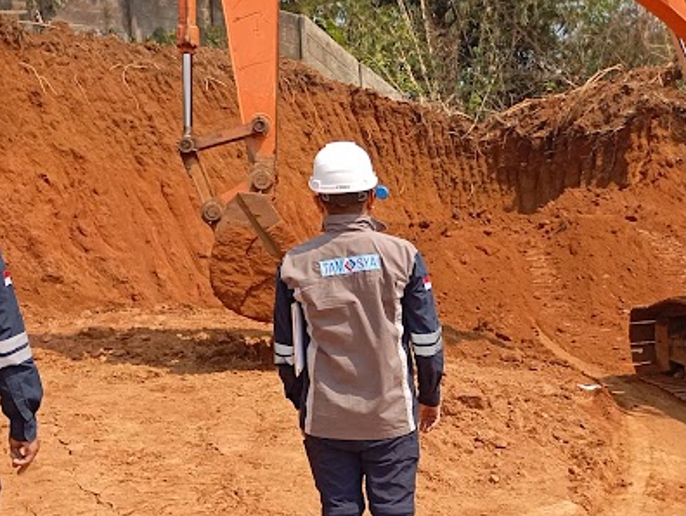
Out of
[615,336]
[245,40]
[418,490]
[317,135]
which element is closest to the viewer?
[418,490]

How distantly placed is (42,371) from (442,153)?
7646 millimetres

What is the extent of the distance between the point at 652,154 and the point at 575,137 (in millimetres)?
947

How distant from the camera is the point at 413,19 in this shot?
17.7 meters

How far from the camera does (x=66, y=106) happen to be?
13.6 metres

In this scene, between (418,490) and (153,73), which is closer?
(418,490)

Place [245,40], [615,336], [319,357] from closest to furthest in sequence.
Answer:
[319,357] < [245,40] < [615,336]

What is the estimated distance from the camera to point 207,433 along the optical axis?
754cm

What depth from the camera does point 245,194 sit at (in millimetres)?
8682

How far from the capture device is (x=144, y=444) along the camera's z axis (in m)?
7.38

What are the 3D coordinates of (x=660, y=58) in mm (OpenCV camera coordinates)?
(4121, -2605, 16832)

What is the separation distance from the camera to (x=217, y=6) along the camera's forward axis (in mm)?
15664

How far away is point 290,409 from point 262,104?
84.8 inches

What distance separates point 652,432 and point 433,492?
2338mm

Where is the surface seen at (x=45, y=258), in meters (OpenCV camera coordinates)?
(-2.73, 0.01, 12.62)

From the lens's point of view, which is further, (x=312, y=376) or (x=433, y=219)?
(x=433, y=219)

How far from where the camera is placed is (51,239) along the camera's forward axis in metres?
12.8

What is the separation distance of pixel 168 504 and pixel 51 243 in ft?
22.1

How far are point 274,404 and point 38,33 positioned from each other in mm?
7121

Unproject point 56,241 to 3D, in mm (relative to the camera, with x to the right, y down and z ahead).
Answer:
(-2678, -156, 12836)

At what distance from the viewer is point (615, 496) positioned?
6893 millimetres

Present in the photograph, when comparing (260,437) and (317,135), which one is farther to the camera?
(317,135)

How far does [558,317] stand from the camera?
13.1m
